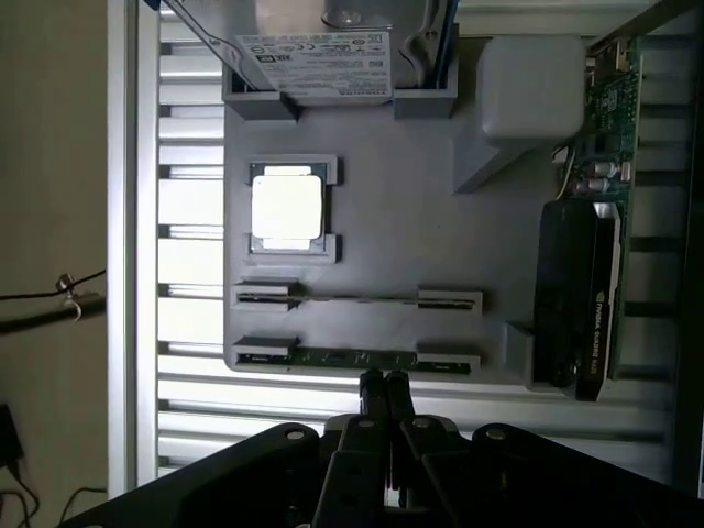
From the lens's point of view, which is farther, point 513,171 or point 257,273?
point 257,273

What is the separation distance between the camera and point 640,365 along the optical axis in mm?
260

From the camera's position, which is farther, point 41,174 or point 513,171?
point 41,174

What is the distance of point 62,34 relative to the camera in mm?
1191

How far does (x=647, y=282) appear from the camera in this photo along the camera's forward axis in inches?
10.13

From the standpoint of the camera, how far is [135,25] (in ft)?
0.93

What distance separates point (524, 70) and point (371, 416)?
0.11m

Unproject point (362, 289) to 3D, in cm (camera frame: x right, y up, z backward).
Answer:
(0.7, -1.3, -26.7)

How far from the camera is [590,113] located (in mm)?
204

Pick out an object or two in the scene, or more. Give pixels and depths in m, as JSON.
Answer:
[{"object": "hard drive", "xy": [329, 50], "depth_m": 0.181}, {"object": "larger expansion card", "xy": [583, 297], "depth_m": 0.189}, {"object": "grey parts holder", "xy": [439, 221], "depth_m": 0.259}, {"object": "ram", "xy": [354, 358], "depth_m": 0.258}]

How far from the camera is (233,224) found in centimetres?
27.5

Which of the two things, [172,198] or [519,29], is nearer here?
[519,29]

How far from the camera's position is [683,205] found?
0.819ft

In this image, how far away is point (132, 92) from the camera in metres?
0.29

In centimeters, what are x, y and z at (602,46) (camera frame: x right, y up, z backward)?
(10.7, 9.5, -18.3)

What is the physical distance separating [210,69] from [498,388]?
0.28m

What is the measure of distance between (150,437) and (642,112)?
1.241 feet

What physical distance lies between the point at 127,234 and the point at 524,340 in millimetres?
258
